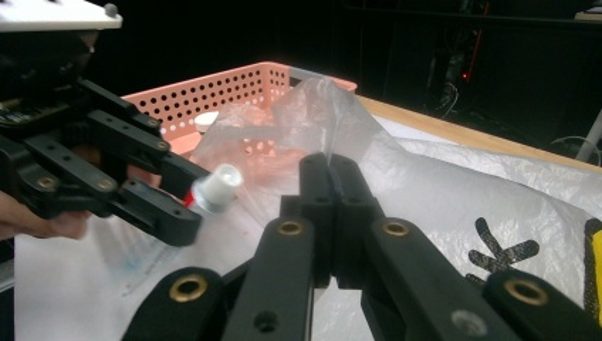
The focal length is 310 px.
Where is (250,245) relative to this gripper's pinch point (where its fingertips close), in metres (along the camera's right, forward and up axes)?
(-0.055, 0.175, -0.063)

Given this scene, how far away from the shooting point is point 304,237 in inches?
2.73

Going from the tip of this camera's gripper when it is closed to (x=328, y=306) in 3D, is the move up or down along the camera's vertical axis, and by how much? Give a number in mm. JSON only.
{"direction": "down", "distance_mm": 90}

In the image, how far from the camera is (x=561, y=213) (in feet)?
0.888

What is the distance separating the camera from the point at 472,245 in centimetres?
25.7

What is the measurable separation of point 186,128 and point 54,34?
0.327 meters

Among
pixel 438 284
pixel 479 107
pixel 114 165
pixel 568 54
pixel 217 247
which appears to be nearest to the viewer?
pixel 438 284

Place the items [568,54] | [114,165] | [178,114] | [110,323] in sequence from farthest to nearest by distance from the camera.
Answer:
[568,54] → [178,114] → [110,323] → [114,165]

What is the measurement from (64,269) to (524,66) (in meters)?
1.875

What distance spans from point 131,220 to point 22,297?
193mm

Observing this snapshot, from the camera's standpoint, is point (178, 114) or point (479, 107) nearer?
point (178, 114)

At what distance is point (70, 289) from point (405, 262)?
11.85 inches

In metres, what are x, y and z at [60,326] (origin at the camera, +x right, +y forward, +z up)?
(-0.179, 0.229, -0.116)

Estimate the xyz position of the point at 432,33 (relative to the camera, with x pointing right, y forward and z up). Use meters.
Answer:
(0.656, 1.526, 0.681)

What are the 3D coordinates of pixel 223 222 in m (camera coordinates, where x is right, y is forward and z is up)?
(-0.079, 0.316, -0.053)

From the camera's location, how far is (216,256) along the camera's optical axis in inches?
10.96

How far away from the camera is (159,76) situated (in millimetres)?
1127

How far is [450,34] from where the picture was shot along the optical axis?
173.9 centimetres

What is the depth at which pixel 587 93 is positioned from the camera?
4.179ft

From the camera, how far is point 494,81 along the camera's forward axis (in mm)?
1645

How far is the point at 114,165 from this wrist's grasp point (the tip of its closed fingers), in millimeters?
153

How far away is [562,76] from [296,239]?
5.807 feet

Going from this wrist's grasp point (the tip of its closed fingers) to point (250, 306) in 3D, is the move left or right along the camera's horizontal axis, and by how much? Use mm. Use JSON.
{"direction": "left", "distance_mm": 17}

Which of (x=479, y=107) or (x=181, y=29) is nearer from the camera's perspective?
(x=181, y=29)

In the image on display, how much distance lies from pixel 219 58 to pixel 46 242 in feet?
3.711

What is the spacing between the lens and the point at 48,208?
13.6 cm

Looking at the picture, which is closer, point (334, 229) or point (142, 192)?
point (334, 229)
